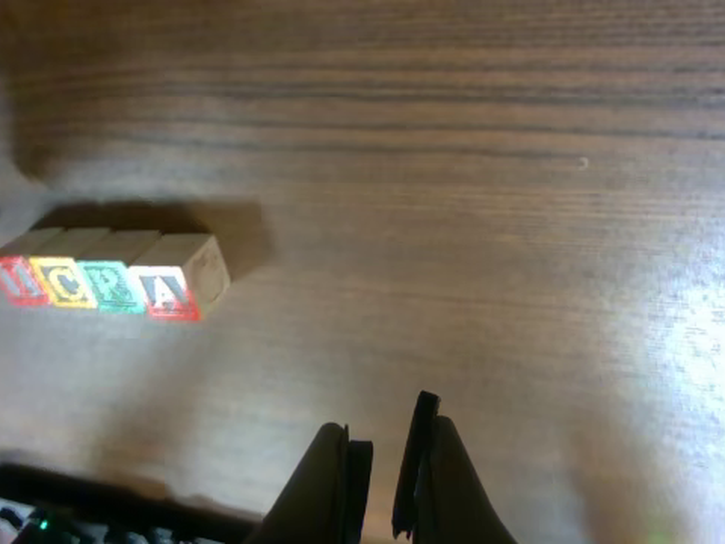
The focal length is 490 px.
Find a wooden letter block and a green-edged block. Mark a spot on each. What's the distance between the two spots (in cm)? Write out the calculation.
Wooden letter block: at (61, 278), depth ≈ 24.2 cm
Green-edged block: at (118, 293), depth ≈ 23.6 cm
Difference in the image plane ≈ 3.3 cm
Depth difference = 24.2 - 23.6 = 0.6 cm
Straight-line distance = √(difference in the image plane² + depth difference²) = √(3.3² + 0.6²) = 3.4 cm
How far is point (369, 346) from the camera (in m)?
0.252
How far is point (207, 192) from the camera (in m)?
0.226
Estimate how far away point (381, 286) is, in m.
0.229
